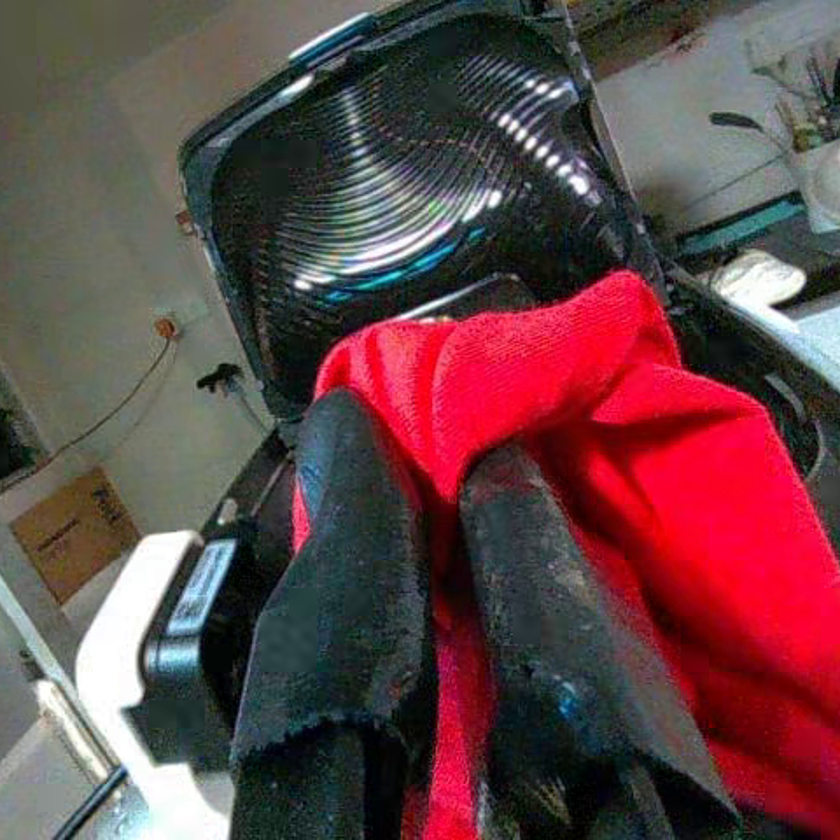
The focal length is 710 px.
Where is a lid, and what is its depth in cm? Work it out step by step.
Location: (417, 161)
Endpoints: (210, 260), (589, 119)
Apparent span = sqrt((589 - 210)^2 + (260 - 119)^2) = 404 px
Actual span: about 45.7 cm
Depth = focal length * actual span / apparent span = 710 * 45.7 / 404 = 80.3 cm
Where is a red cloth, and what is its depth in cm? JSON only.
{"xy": [671, 471], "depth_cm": 9.9}
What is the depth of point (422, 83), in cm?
74.3
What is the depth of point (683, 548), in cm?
10.0
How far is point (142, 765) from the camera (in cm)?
15.0
